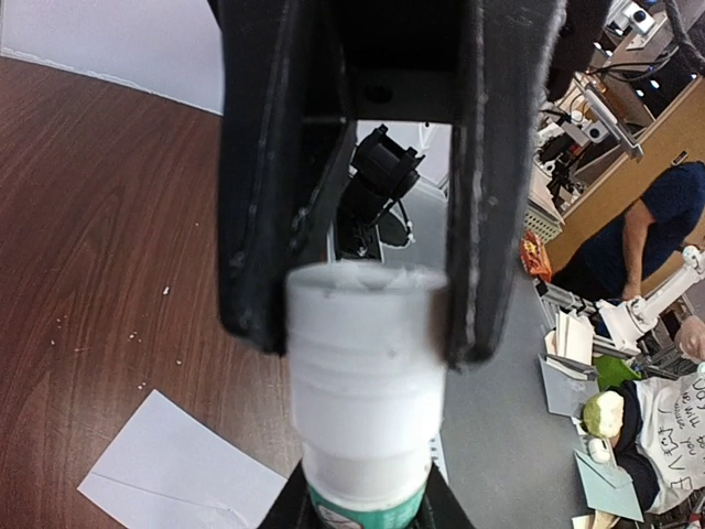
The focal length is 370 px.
the spot at pixel x=479, y=428 distance from viewpoint - 42.9 centimetres
spatial distance the spot at pixel x=573, y=218 to the spot at pixel x=422, y=176 - 246.3 centimetres
larger camera distance the spot at pixel x=206, y=251 or the spot at pixel x=573, y=218 - The spot at pixel x=573, y=218
the spot at pixel x=443, y=94 vs the spot at pixel x=422, y=176 nearer - The spot at pixel x=443, y=94
front-most of the spot at pixel x=664, y=442, the spot at pixel x=371, y=164 - The spot at pixel x=371, y=164
direct distance the spot at pixel x=479, y=428–the spot at pixel x=371, y=164 - 36.4 centimetres
d(the spot at pixel x=664, y=442, the spot at pixel x=206, y=251) - 100.1 centimetres
